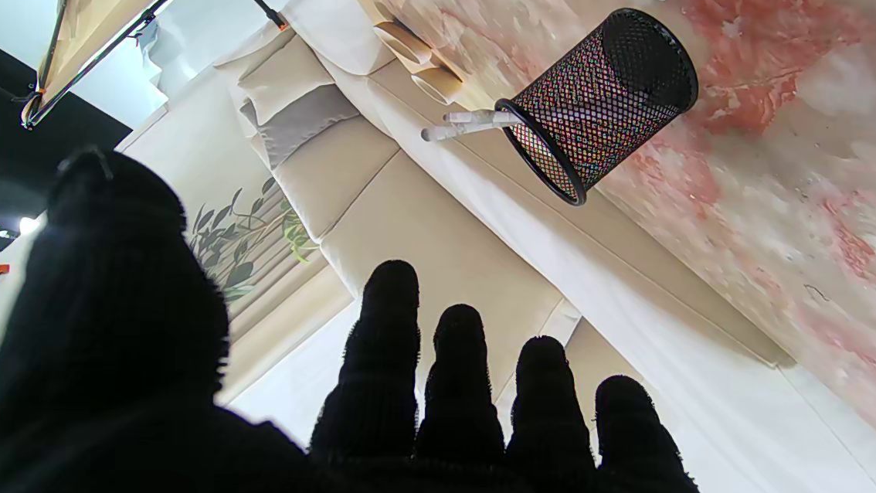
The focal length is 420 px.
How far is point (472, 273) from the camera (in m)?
0.590
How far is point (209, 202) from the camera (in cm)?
84.3
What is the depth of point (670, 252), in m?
0.516
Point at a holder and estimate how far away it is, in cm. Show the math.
Pixel: (599, 101)
Edge pixels: (563, 56), (641, 144)
Size in pixels = sqrt((641 - 563)^2 + (144 - 56)^2) = 118 px
Actual size: about 7.8 cm
Distance from the camera = focal length * actual size / size in pixels = 420 * 7.8 / 118 = 27.8 cm
